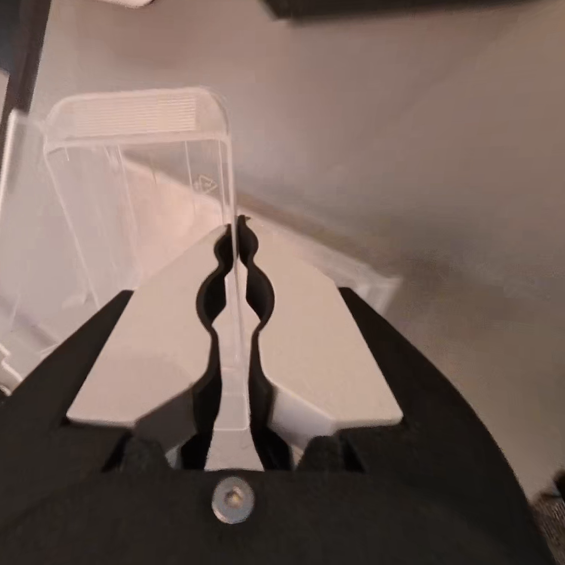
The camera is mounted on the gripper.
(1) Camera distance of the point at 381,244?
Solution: 0.266 m.
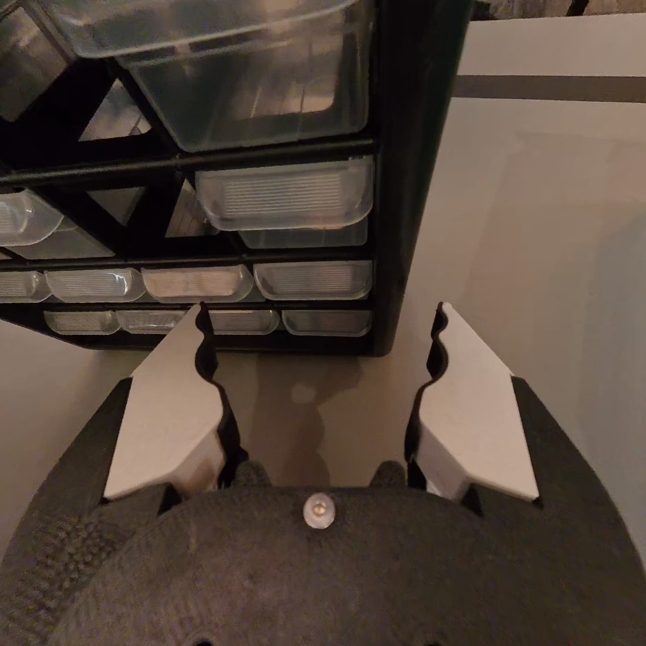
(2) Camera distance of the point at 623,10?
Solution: 1.482 m.
